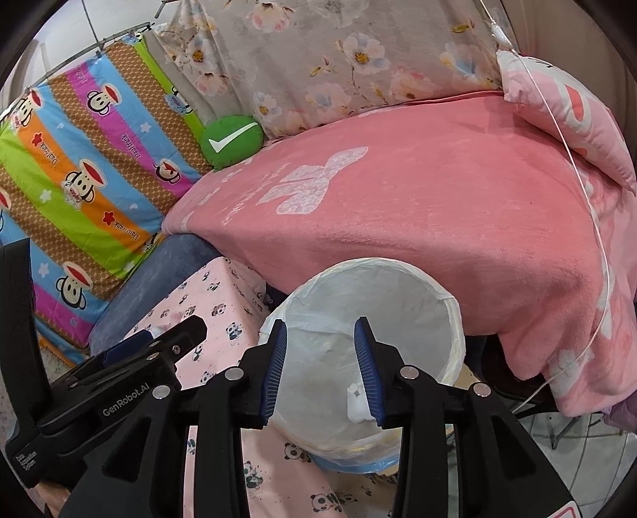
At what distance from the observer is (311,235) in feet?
1.355

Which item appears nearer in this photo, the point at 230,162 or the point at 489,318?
the point at 489,318

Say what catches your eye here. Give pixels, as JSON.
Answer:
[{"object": "white scrap", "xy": [355, 403]}]

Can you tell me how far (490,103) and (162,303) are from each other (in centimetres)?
107.8

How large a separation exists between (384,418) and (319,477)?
203 millimetres

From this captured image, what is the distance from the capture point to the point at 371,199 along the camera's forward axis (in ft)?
1.264

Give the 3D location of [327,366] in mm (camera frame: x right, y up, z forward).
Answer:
(12, -168, 401)

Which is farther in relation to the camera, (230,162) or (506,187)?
(230,162)

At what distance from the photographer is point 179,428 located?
0.061m

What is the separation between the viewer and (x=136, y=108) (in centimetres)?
76.2

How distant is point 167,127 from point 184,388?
124.1 cm

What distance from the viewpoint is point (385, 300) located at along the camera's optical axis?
0.362m

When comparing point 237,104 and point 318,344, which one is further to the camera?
point 237,104

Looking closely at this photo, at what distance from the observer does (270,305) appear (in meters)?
0.668

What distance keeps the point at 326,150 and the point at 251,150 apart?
68.4cm

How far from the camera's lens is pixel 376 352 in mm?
95

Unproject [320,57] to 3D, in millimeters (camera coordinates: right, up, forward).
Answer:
(0, 777, 668)

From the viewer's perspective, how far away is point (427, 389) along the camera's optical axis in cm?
6.9
